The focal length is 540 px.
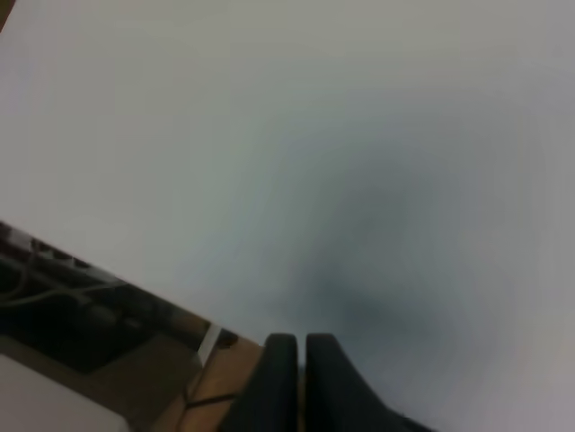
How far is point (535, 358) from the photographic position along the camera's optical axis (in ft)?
0.93

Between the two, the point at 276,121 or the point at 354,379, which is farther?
the point at 276,121

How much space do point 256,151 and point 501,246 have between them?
13.8cm

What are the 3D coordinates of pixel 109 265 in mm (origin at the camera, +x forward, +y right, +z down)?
(299, -100, 25)

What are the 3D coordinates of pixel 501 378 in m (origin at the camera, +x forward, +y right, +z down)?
(0.285, 0.108, 0.082)

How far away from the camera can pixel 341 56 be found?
289 mm

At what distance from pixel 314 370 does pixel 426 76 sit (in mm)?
222

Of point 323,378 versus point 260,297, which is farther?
point 260,297

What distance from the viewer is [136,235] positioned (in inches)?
11.75

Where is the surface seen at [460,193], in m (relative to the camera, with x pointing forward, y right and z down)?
(0.286, 0.088, -0.014)

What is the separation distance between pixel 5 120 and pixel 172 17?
108 millimetres

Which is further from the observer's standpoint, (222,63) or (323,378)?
(222,63)

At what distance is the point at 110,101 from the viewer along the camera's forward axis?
29.8 centimetres

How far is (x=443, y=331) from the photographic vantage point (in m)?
0.29

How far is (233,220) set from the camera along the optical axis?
0.29 m

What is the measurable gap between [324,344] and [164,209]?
0.20 metres

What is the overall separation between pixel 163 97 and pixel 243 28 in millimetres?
56

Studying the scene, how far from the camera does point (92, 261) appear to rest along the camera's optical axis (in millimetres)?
300

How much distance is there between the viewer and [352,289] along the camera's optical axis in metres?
0.29

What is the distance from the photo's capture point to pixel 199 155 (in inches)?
11.63

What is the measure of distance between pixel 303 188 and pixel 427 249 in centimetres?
7.3
